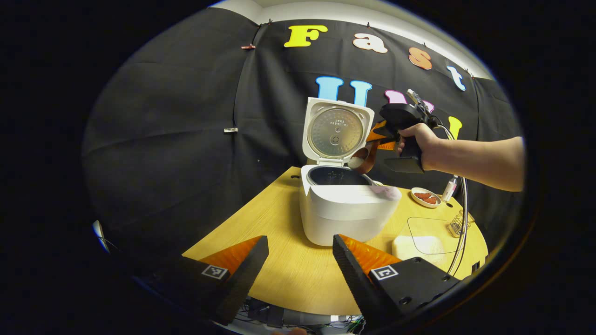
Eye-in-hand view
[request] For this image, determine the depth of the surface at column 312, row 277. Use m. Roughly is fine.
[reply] 0.24 meters
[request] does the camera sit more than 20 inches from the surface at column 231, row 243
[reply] No
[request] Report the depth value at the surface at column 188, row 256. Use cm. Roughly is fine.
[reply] 22 centimeters
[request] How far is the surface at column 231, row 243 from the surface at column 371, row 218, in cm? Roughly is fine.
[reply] 34 centimeters
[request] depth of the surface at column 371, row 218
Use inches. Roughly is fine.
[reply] 12 inches
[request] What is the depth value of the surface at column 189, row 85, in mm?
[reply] 460 millimeters
